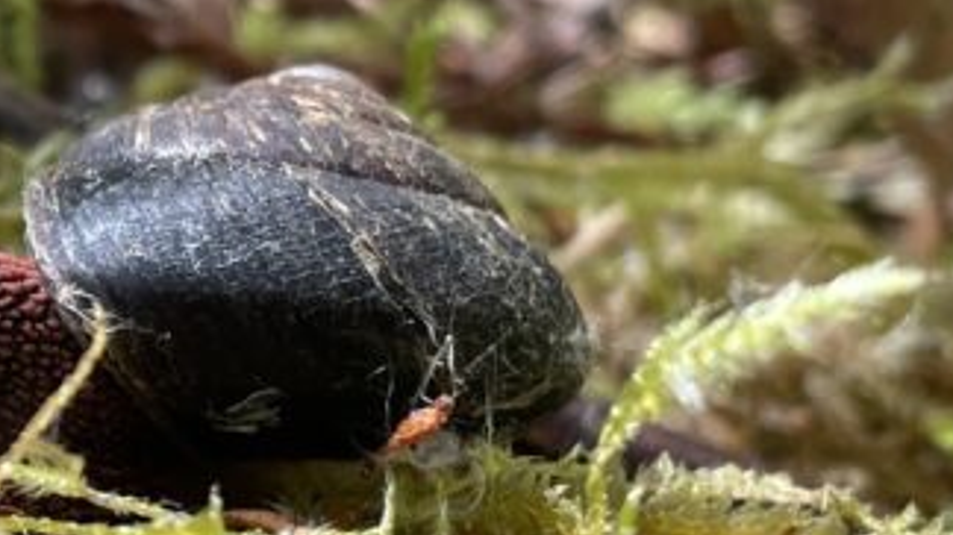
How long is the dark snail shell at (x=304, y=274) please?
A) 2.6 centimetres B) 1.3 centimetres
Answer:
A) 2.6 centimetres
How far away does the dark snail shell at (x=304, y=274) sit from the point where this was shot?
A) 11.8 centimetres B) 20.6 centimetres
Answer:
A) 11.8 centimetres
